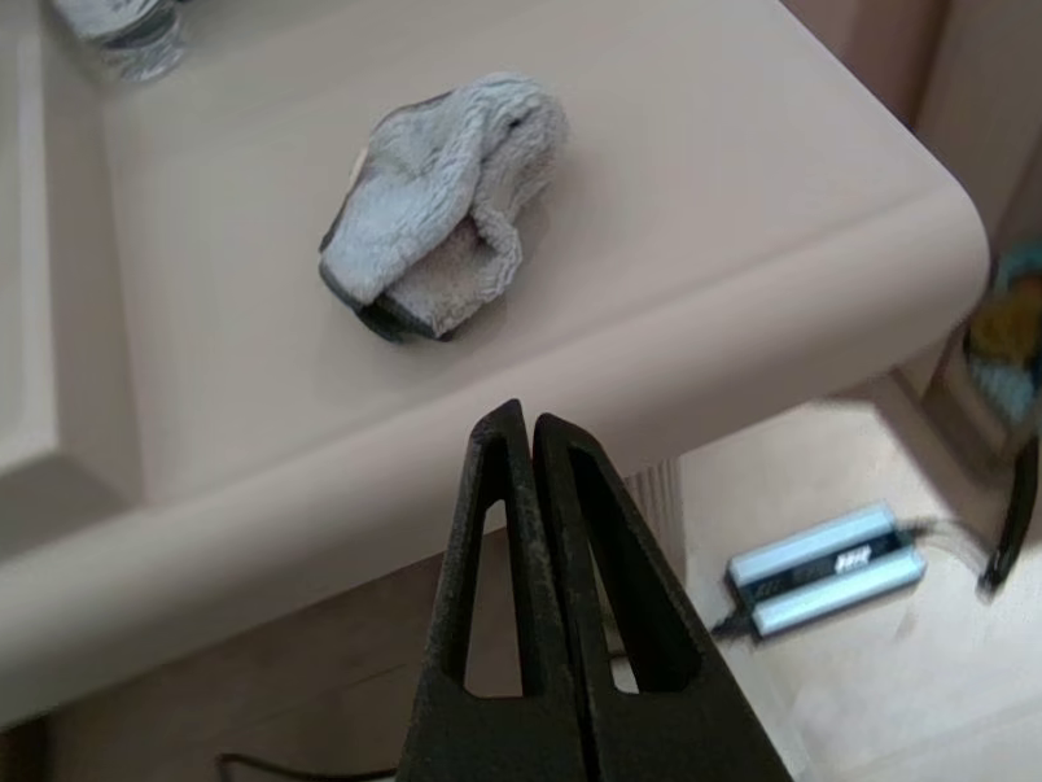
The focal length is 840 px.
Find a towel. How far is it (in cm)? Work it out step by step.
Pixel: (424, 254)
Opposite edges: (382, 336), (502, 74)
Span in pixels = sqrt((502 - 382)^2 + (336 - 74)^2) = 288 px
Real span ≈ 11.6 cm
Depth = focal length * real span / span in pixels = 840 * 11.6 / 288 = 33.8 cm
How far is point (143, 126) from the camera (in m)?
0.501
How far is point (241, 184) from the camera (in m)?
0.460
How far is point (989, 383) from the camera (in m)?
1.091
